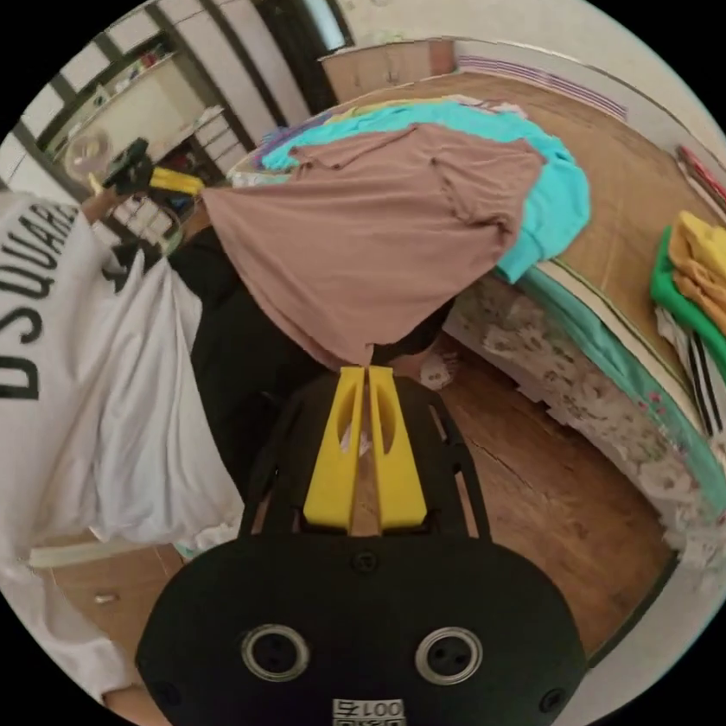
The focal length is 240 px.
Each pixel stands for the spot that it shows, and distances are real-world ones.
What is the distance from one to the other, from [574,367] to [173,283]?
63.5 centimetres

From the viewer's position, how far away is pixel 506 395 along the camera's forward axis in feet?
2.425

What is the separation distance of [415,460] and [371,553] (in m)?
0.034

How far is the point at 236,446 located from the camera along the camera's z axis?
8.20 inches

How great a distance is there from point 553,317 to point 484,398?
506 millimetres

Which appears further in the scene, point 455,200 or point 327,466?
point 455,200

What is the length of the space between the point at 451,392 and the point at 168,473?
79.3 cm

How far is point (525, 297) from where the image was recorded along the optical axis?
1.089ft

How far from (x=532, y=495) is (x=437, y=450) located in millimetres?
851

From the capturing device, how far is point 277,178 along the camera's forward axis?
1.827 feet

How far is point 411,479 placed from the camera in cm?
6.6

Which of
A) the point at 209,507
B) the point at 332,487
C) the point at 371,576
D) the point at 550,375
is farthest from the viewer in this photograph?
the point at 550,375

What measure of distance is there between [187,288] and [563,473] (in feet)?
3.547

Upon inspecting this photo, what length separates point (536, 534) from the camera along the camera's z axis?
54.6 cm

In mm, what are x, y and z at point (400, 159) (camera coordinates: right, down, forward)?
(69, -374, 349)

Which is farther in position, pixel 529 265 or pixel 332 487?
pixel 529 265

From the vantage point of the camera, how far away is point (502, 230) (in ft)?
0.822

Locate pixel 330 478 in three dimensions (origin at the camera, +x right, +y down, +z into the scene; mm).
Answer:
(-10, 34, 67)

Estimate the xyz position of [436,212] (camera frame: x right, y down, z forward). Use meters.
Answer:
(0.105, -0.215, 0.296)

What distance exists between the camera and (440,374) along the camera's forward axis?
0.790 metres

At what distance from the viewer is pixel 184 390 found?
0.196 m

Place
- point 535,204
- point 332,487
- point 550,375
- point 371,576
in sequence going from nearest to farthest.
1. point 371,576
2. point 332,487
3. point 535,204
4. point 550,375
